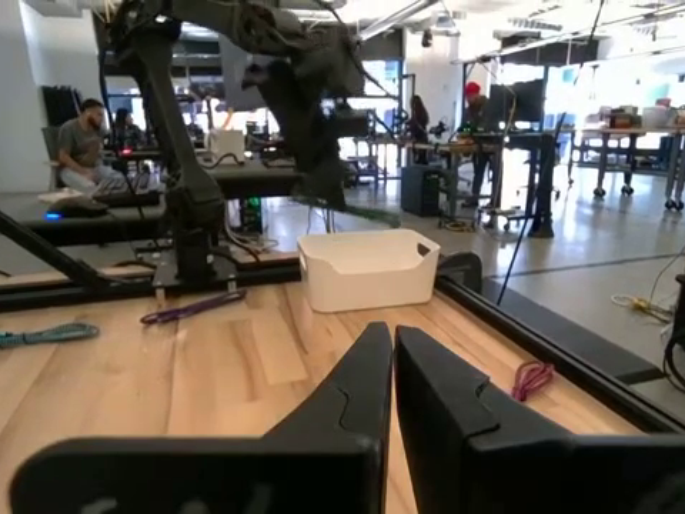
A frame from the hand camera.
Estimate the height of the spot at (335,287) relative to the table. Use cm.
3.8 centimetres
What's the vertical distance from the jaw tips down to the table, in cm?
22.0 centimetres
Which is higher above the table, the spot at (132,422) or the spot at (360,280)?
the spot at (360,280)
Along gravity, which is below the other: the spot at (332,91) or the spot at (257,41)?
the spot at (332,91)
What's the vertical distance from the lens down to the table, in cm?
27.2 centimetres
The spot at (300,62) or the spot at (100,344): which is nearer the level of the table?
the spot at (100,344)
